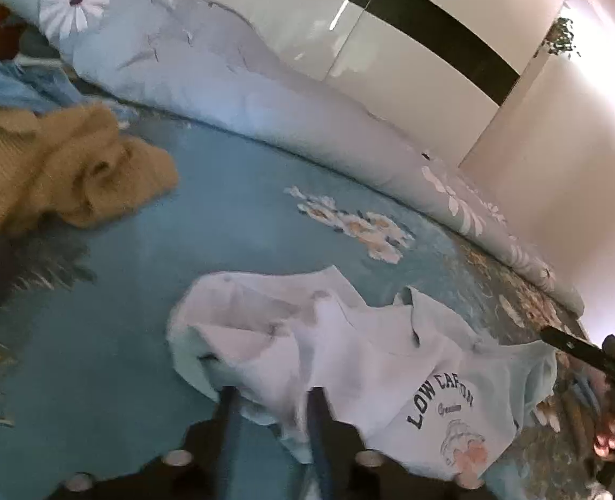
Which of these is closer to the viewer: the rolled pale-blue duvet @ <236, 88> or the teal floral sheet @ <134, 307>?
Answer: the teal floral sheet
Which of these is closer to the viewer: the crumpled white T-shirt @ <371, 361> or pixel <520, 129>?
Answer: the crumpled white T-shirt @ <371, 361>
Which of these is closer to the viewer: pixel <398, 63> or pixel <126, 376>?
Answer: pixel <126, 376>
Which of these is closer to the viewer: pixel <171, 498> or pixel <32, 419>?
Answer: pixel <171, 498>
